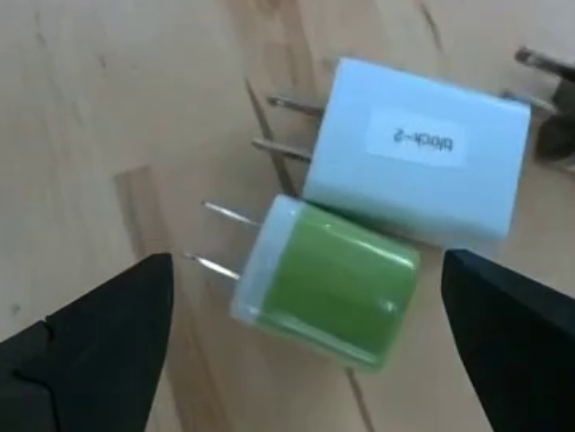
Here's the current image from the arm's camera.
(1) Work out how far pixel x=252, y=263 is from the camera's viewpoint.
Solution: 10.8 cm
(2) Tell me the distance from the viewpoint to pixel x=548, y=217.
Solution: 13.7 cm
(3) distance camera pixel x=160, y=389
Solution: 13.2 cm
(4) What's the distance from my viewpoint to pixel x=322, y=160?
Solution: 11.7 cm
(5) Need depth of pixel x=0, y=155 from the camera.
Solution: 14.4 cm
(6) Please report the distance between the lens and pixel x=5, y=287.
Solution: 13.8 cm
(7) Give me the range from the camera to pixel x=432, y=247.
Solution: 13.6 cm
